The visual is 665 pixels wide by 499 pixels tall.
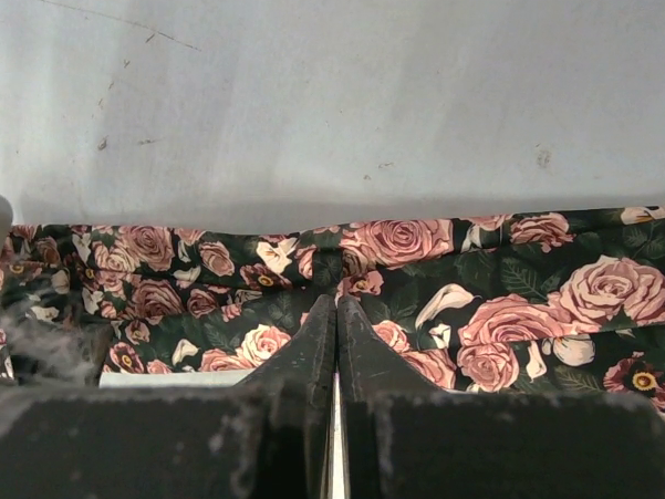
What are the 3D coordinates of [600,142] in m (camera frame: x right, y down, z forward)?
(0.085, -0.034, 0.149)

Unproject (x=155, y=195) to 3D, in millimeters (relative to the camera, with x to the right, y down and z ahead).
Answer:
(-88, -27, 238)

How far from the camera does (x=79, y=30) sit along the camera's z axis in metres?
0.238

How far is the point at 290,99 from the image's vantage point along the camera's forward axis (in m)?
0.194

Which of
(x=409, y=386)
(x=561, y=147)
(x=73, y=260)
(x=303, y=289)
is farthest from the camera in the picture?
(x=73, y=260)

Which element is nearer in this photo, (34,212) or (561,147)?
(561,147)

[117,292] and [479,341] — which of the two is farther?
[117,292]

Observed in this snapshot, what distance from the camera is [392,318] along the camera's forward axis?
0.179m

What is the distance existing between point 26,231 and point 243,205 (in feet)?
0.519

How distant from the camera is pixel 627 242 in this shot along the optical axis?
5.42 inches

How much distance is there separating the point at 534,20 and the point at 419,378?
0.414 feet

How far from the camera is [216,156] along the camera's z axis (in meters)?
0.216

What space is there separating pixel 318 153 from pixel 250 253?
50 millimetres

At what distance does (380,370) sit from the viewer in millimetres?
87

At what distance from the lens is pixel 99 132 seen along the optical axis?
246 millimetres

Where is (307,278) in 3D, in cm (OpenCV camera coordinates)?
(-1.0, 1.2, 19.3)

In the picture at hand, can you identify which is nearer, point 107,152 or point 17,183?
point 107,152

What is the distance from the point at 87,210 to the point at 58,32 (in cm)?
9.3

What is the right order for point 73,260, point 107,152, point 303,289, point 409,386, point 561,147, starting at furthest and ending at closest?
point 73,260
point 107,152
point 303,289
point 561,147
point 409,386

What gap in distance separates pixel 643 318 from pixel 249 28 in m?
0.177

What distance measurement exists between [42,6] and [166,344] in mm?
186

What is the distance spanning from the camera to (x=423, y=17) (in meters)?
0.165

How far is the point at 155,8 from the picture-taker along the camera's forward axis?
0.214 m
